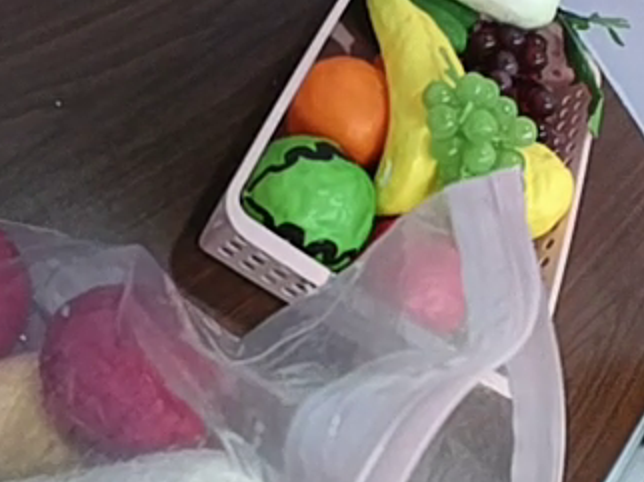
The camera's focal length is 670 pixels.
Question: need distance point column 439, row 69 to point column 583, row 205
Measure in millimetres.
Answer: That's roughly 260 millimetres.

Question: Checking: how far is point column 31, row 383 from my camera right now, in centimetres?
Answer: Depth: 26.1 centimetres.

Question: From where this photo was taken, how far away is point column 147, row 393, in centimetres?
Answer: It's about 25.9 centimetres away.

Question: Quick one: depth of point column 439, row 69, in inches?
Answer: Depth: 14.8 inches.

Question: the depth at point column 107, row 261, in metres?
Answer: Estimated at 0.349 metres.

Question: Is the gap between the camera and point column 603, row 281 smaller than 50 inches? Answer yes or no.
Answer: yes

